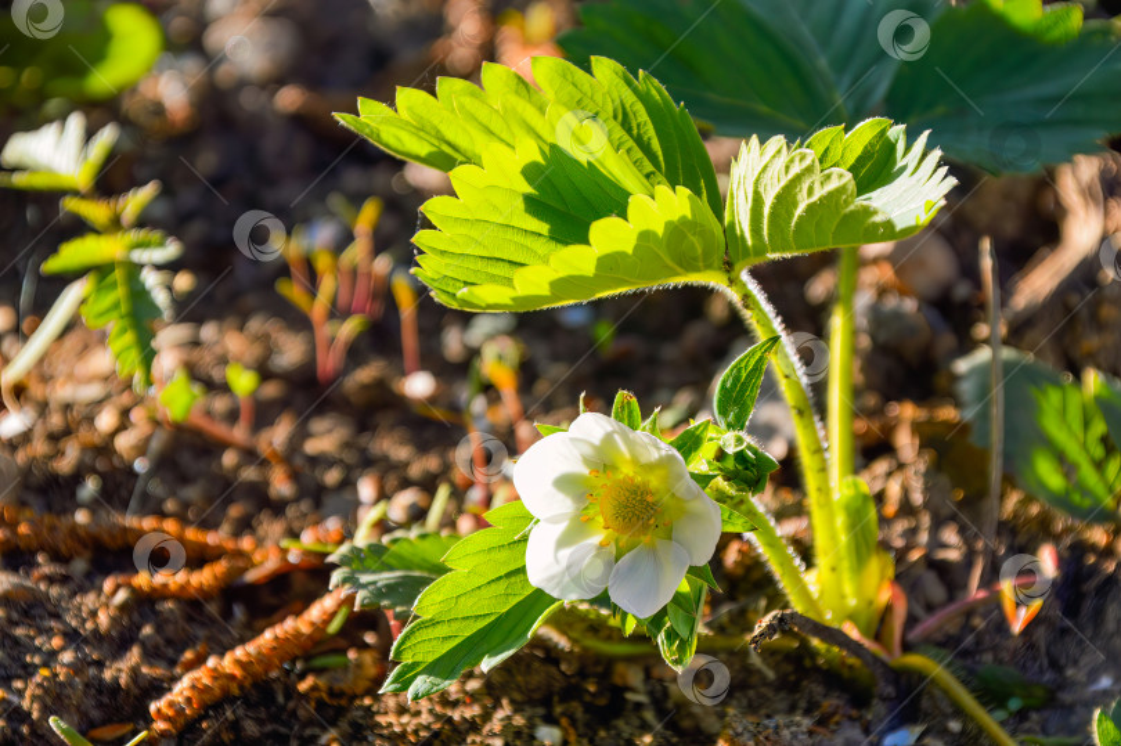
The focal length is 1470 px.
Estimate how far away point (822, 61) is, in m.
0.244
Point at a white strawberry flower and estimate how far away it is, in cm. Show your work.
Pixel: (613, 515)
Edge pixels: (527, 450), (685, 570)
Apparent span = √((685 − 527)² + (570 − 450)²) = 198 px
Physical span ≈ 2.4 cm
Depth = focal length × physical span ÷ apparent span = 1470 × 2.4 ÷ 198 = 17.8 cm
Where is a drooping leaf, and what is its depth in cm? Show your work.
Pixel: (555, 187)
Edge pixels: (339, 118), (721, 215)
Apparent span = √((721 − 339)² + (215 − 118)²) = 394 px
Physical span ≈ 5.1 cm
Depth = focal length × physical span ÷ apparent span = 1470 × 5.1 ÷ 394 = 19.0 cm
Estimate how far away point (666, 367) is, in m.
0.270
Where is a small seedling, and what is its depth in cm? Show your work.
Pixel: (336, 288)
Edge pixels: (321, 384), (368, 199)
Apparent span = √((368 − 321)² + (384 − 199)²) = 191 px
Physical span ≈ 3.6 cm
Depth = focal length × physical span ÷ apparent span = 1470 × 3.6 ÷ 191 = 27.7 cm
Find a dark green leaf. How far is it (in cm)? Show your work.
Pixel: (472, 609)
Edge pixels: (408, 695), (532, 516)
Apparent span = √((532 − 408)² + (695 − 516)²) = 218 px
Physical span ≈ 2.7 cm
Depth = focal length × physical span ÷ apparent span = 1470 × 2.7 ÷ 218 = 18.2 cm
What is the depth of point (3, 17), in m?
0.324
